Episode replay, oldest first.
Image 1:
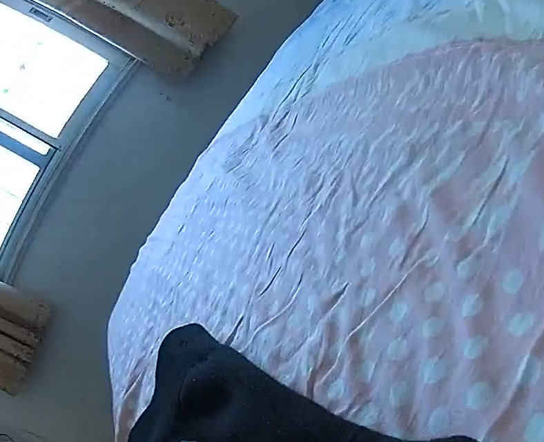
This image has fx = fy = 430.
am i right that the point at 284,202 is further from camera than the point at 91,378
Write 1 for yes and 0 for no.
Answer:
0
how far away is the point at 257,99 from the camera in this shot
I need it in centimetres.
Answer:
66.3 cm.
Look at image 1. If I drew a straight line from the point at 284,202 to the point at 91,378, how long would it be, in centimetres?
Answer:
141.3 cm.
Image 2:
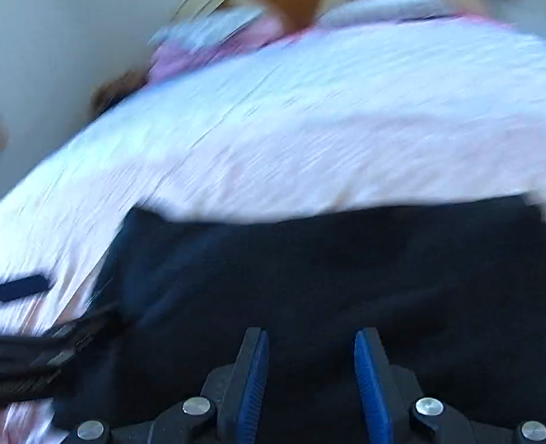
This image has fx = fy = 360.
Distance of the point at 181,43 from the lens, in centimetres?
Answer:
139.0 cm.
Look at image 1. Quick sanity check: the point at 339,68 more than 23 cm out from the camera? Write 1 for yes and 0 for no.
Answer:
1
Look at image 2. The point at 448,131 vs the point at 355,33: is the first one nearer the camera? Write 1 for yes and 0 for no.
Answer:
1
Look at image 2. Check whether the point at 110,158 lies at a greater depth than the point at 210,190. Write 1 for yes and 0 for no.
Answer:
1
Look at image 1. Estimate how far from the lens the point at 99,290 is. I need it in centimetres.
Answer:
144.9 cm.
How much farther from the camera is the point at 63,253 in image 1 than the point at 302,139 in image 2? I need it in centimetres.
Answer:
100.1 cm.
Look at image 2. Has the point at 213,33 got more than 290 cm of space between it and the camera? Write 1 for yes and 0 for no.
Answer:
0
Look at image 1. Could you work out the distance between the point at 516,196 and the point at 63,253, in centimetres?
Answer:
152.2 cm.
